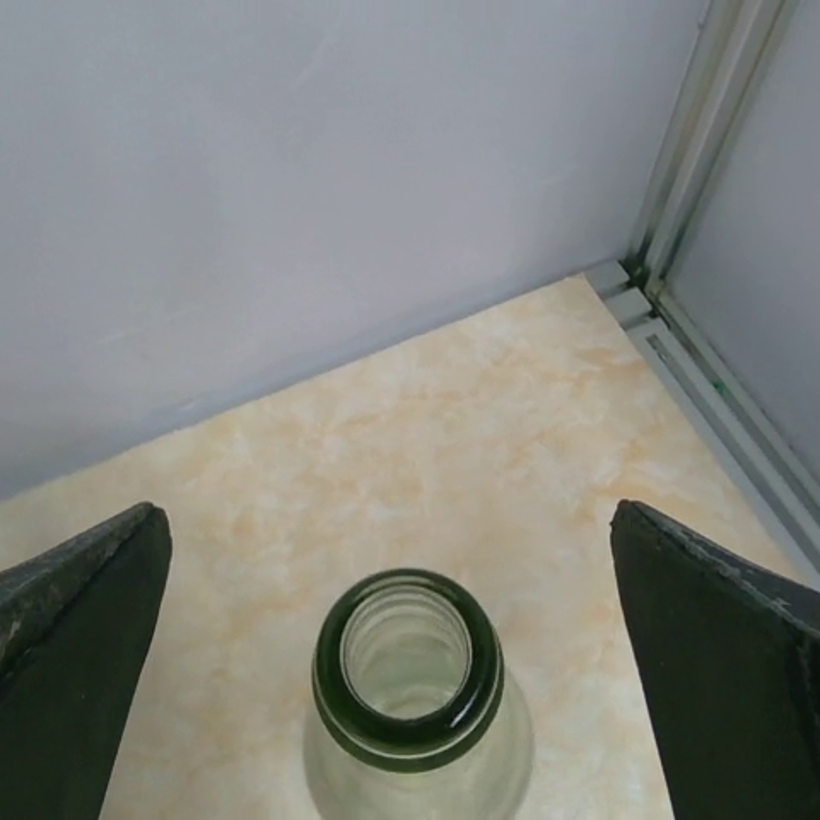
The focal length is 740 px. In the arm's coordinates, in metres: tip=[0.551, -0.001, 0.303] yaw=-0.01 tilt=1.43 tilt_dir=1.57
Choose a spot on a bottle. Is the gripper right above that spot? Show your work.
Bottle: pixel (417, 726)
Where the gripper would land: (427, 736)
Error right in the image ≈ 0.006 m
Error up in the image ≈ -0.043 m
Image right, in the arm's axes = (cos(yaw), sin(yaw)) = (cos(-0.01), sin(-0.01)) = (1.000, -0.010)
Image up, in the arm's axes = (-sin(yaw), cos(yaw)) = (0.010, 1.000)
Move = error right * image right + error up * image up = 0.006 * (1.000, -0.010) + (-0.043) * (0.010, 1.000) = (0.006, -0.043) m
Target = tip + move = (0.551, -0.001) + (0.006, -0.043) = (0.557, -0.044) m
Length of the move = sqrt(0.006^2 + (-0.043)^2) = 0.043 m
Lined up (within 0.02 m)? 0.043 >= 0.02, so no
